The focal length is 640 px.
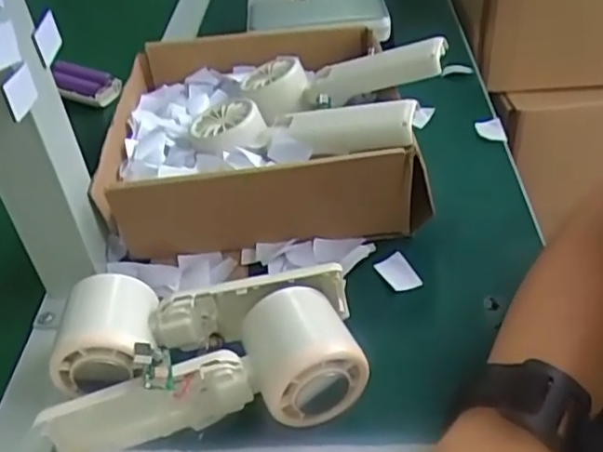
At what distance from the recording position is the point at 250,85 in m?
0.505

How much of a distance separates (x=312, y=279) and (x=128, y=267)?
0.493 ft

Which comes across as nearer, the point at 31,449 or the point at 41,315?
the point at 31,449

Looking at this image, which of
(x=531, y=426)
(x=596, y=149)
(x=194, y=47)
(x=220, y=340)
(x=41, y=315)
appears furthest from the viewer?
(x=596, y=149)

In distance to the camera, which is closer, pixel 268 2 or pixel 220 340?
pixel 220 340

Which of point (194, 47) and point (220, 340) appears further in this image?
point (194, 47)

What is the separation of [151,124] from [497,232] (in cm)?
27.3

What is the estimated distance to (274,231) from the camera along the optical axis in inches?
17.14

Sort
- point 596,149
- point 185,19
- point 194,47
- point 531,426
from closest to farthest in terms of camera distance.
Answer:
point 531,426 → point 194,47 → point 596,149 → point 185,19

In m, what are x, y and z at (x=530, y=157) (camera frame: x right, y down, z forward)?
(0.284, -0.085, 0.795)

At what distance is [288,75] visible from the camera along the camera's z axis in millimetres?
494

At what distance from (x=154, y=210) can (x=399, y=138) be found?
163 millimetres

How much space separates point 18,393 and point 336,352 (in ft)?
0.634

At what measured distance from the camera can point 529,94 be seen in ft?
2.365

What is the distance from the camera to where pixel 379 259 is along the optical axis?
0.433m

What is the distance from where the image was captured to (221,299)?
36.1cm

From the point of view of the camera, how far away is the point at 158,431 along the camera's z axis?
35.1 cm

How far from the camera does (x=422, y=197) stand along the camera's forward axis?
16.92 inches

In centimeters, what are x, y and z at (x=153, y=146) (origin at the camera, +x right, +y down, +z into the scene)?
(-10.9, -5.8, 46.9)

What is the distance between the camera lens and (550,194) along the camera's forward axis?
33.54 inches

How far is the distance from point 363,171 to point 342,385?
0.144 metres

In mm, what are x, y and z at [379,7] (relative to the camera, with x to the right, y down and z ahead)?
(75, -212, 622)

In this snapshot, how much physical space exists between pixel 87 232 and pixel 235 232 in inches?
3.75
